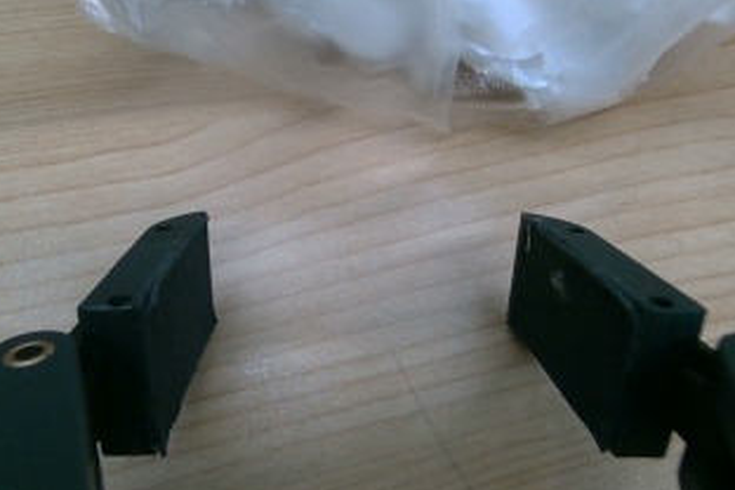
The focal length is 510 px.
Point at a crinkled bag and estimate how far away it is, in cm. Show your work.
Pixel: (451, 31)
Endpoints: (121, 32), (731, 32)
Size in pixels = 731 - 121 = 610 px
Actual size ≈ 14.3 cm
Depth = focal length * actual size / size in pixels = 510 * 14.3 / 610 = 12.0 cm
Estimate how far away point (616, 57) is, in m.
0.108
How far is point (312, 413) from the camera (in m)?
0.098
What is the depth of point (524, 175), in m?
0.126
